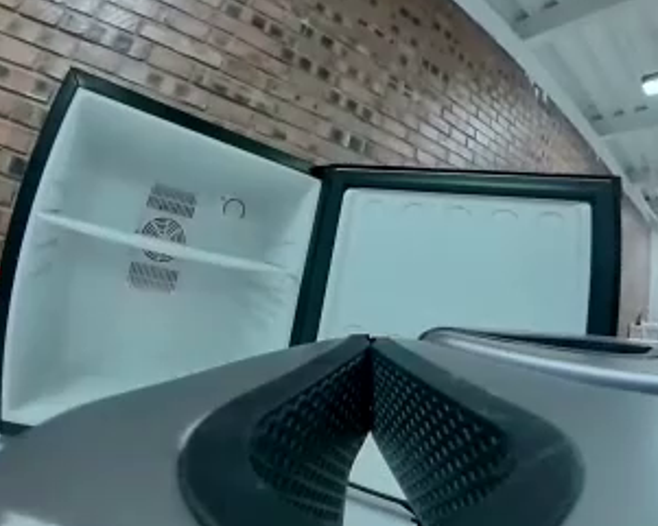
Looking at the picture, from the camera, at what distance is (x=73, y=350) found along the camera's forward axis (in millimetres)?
507

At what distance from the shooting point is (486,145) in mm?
1387

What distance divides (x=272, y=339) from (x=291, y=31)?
0.87 meters

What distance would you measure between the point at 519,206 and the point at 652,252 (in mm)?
6095

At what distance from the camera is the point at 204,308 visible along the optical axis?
63.2 cm

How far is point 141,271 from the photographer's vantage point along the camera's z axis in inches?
22.12

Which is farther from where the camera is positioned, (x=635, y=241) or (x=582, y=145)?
(x=635, y=241)

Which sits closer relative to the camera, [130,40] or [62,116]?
[62,116]

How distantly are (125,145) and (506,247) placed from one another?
548 millimetres

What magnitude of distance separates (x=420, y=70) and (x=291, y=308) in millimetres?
1115

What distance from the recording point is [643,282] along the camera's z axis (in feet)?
12.40

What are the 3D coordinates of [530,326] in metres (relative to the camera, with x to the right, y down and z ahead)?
(0.221, 0.080, 0.336)

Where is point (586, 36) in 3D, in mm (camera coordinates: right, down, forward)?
(1821, -1518, 1535)

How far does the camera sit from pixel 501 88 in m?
1.46

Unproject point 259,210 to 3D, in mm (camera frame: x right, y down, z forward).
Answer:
(-143, -103, 662)

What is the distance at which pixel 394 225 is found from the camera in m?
0.44

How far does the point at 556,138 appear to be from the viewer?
185.9 centimetres

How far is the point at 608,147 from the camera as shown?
9.157 feet

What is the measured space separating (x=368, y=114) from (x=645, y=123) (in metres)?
3.14

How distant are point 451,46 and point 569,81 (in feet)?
5.85

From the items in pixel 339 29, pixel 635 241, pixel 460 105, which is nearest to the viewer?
pixel 339 29

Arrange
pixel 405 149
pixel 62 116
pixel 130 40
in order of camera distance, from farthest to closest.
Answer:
1. pixel 405 149
2. pixel 130 40
3. pixel 62 116

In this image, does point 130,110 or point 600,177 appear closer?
point 600,177
